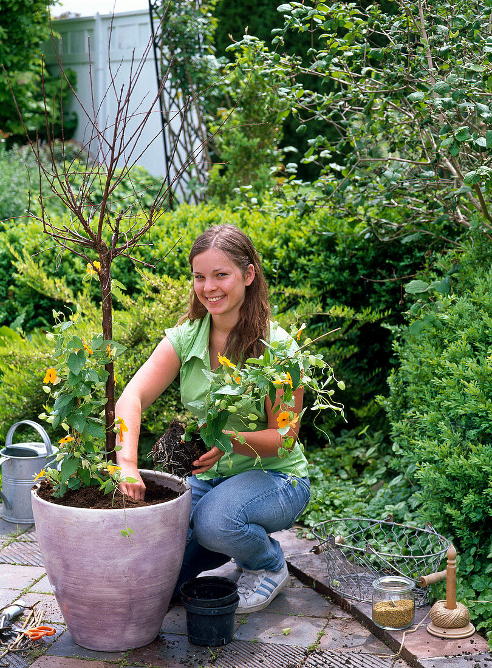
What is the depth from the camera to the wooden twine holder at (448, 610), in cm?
212.1
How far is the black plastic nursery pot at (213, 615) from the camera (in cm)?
211.5
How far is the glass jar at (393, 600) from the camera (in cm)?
218.2
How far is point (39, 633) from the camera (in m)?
2.146
